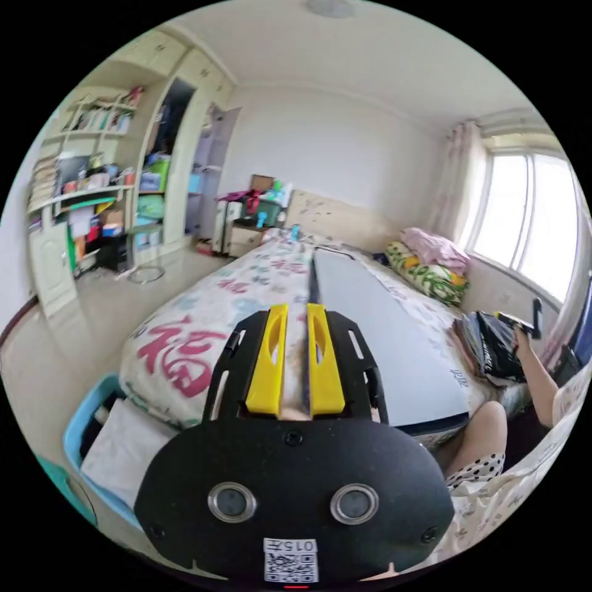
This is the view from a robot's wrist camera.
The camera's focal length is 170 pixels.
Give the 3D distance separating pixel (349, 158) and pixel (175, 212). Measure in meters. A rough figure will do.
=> 3.38
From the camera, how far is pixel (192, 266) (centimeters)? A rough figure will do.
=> 246
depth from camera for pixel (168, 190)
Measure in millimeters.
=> 2191
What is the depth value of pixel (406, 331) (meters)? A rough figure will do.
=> 0.79
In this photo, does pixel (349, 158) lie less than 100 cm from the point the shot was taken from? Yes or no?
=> No.
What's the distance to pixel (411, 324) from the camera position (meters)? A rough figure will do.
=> 0.87
